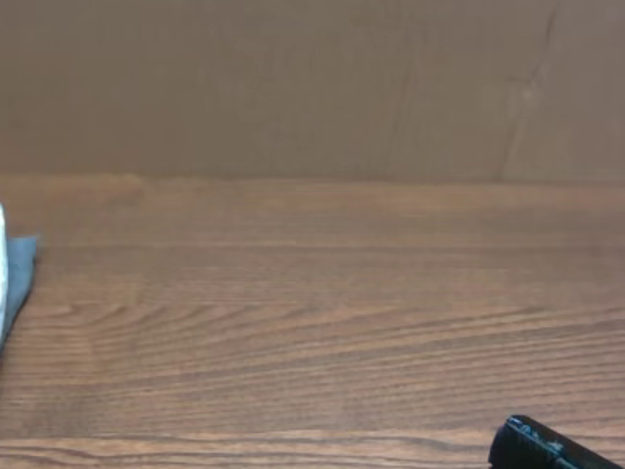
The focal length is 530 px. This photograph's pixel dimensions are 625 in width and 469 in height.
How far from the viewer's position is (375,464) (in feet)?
0.95

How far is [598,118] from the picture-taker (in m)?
0.66

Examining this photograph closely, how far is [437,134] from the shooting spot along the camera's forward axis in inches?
25.06

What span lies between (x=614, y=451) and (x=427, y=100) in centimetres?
40.1

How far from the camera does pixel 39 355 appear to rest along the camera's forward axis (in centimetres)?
32.5

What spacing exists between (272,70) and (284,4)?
0.07 meters

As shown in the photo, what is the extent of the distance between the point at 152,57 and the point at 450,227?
13.80 inches

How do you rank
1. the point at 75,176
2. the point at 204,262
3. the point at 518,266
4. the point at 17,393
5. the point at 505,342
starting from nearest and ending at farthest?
the point at 17,393, the point at 505,342, the point at 204,262, the point at 518,266, the point at 75,176

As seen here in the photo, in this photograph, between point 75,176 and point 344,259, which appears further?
point 75,176

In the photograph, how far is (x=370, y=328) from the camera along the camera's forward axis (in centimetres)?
39.7

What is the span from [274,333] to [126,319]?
0.354ft

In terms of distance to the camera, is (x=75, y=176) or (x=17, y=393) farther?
(x=75, y=176)

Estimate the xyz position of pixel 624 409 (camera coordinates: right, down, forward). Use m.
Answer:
(0.196, 0.111, 0.357)

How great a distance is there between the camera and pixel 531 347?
1.320 ft

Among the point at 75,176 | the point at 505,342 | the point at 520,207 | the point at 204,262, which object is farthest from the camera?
the point at 520,207

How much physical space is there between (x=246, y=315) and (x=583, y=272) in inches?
12.40

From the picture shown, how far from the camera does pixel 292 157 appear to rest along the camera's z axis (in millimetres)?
618

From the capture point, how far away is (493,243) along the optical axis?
540 millimetres

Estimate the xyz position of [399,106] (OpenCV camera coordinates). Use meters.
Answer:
(0.095, -0.142, 0.609)

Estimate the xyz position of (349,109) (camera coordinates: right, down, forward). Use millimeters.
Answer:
(39, -138, 600)

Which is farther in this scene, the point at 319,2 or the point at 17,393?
the point at 319,2

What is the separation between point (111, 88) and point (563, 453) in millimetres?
552

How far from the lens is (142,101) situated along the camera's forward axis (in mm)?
552
